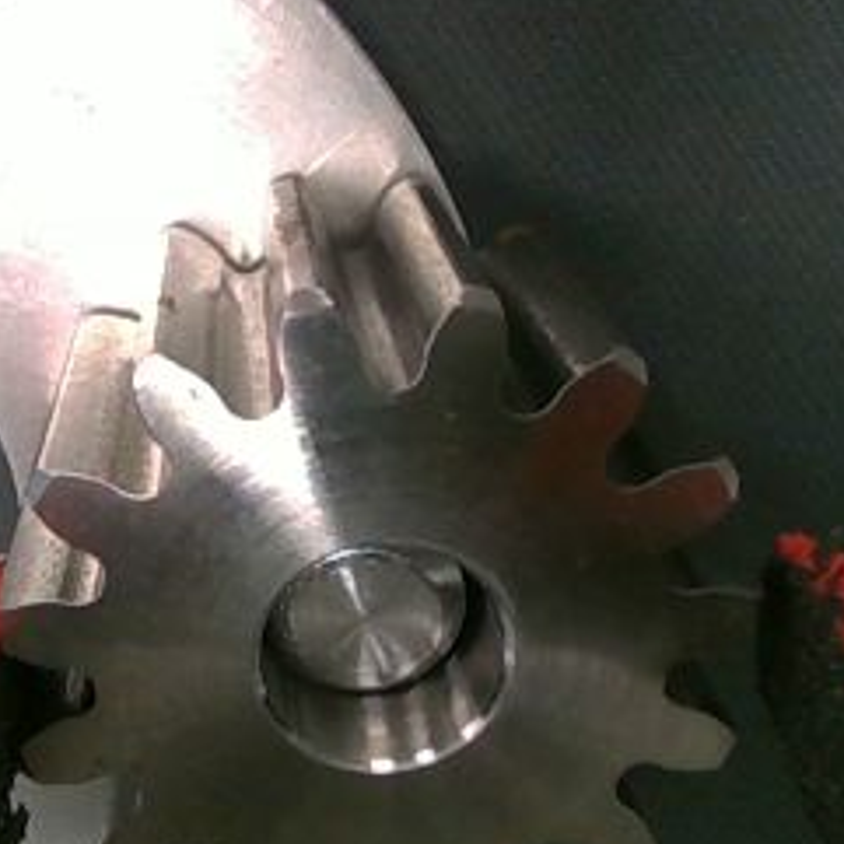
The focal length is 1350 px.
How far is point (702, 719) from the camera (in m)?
0.084
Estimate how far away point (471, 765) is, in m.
0.084
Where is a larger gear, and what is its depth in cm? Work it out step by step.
Pixel: (365, 604)
Endpoints: (12, 558), (674, 567)
Size in pixels = √((674 − 12)² + (567 − 558)²) = 662 px
True size ≈ 4.1 cm
Distance = focal length × true size ÷ size in pixels = 1350 × 4.1 ÷ 662 = 8.4 cm
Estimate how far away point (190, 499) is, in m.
0.082
